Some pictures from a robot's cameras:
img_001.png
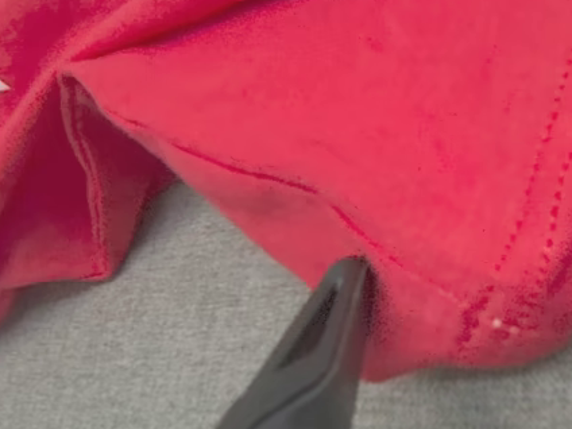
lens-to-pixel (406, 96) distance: 12 centimeters
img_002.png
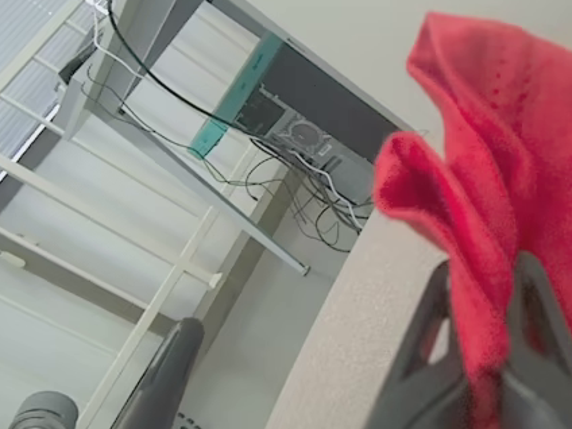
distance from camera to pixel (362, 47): 105 centimeters
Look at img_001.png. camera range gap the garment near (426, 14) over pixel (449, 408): 3 centimeters
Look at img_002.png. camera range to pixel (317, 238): 227 centimeters
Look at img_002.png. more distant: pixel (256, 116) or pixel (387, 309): Pixel (256, 116)
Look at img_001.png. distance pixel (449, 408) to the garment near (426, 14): 7 centimeters
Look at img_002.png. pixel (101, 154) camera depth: 247 centimeters
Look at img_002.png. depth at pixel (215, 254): 248 centimeters
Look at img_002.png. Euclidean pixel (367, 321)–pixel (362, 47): 64 centimeters
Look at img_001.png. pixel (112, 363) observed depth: 17 centimeters
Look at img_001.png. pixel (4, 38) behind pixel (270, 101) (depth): 5 centimeters
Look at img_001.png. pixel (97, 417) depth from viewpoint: 17 centimeters
